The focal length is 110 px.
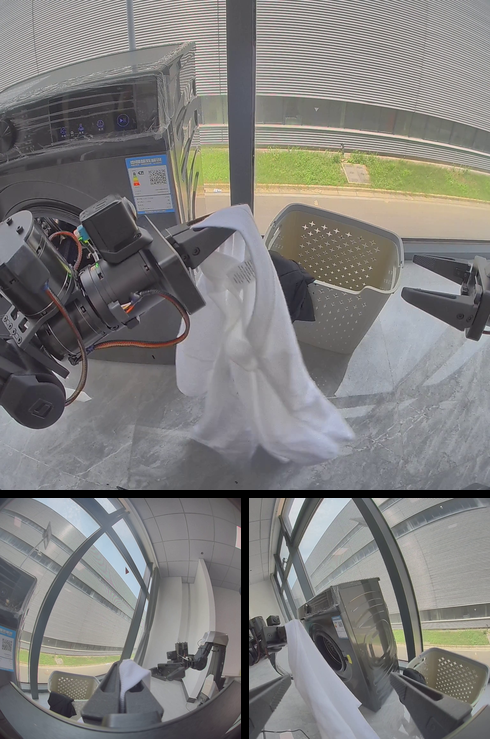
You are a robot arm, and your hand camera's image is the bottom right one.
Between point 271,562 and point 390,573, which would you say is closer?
point 390,573

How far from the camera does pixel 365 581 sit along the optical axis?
59.3 centimetres

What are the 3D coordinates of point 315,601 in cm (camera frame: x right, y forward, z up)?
(-28.1, 51.4, 9.5)

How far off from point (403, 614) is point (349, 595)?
39.5 centimetres

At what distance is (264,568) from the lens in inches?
89.68

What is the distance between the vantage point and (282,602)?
3.29 meters

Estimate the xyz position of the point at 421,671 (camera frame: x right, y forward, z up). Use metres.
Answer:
(0.338, 0.620, -0.322)

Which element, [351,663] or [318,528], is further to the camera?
[318,528]

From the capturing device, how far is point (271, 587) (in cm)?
309.4

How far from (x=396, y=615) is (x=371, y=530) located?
1.993 feet

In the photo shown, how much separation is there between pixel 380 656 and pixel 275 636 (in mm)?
587

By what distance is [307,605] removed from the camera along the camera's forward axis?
587 mm

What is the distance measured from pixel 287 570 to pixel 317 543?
5.479 ft

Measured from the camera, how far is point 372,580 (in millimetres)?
647

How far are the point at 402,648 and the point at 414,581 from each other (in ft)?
1.67

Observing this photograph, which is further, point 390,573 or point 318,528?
point 318,528

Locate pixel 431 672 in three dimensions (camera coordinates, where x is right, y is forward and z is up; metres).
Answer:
(0.426, 0.637, -0.338)

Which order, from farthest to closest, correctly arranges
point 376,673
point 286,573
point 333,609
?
point 286,573 > point 376,673 > point 333,609

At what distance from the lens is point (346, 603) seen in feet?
1.55

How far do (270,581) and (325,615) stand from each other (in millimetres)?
4772

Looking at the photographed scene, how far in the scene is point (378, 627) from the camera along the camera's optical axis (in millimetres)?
655

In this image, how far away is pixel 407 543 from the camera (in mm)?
633

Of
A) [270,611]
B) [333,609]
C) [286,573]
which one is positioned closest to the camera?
[333,609]
